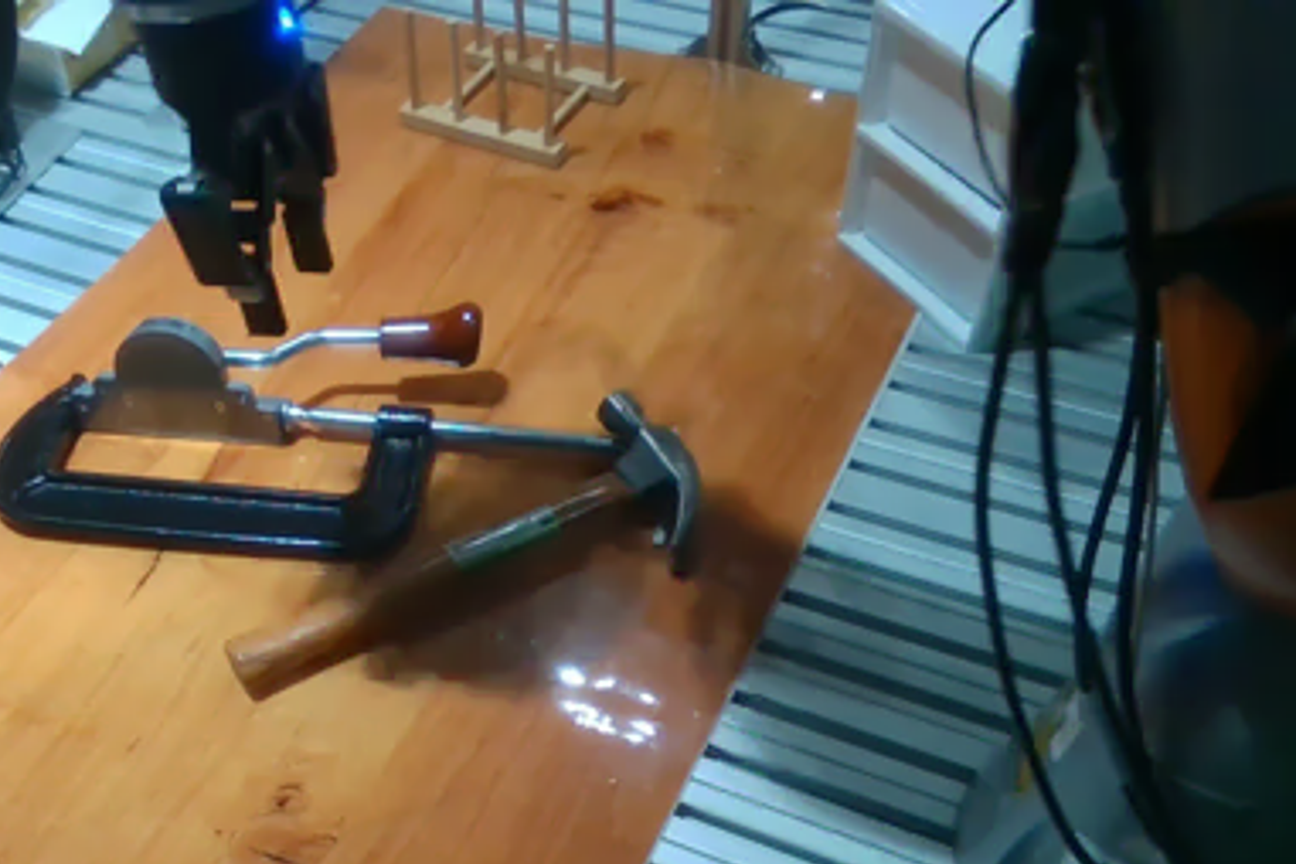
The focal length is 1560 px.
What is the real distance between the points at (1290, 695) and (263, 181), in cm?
52.2
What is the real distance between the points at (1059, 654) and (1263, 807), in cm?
11.8
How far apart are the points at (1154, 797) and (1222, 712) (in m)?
0.049
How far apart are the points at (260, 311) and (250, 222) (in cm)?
4.7
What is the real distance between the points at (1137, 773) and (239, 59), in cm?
51.6
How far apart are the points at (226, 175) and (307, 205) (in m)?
0.086
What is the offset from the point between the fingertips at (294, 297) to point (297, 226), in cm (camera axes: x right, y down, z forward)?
0.2, -3.9, 0.2
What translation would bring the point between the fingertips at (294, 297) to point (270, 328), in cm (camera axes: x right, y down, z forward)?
-0.8, 2.3, -3.4
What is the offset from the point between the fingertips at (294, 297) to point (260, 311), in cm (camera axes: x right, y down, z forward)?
-1.2, 1.5, -4.1
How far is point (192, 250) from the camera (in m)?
0.763
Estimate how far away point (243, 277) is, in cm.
77.0
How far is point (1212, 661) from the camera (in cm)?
66.4
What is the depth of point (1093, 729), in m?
0.700
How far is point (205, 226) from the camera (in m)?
0.746
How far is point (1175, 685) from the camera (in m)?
0.670
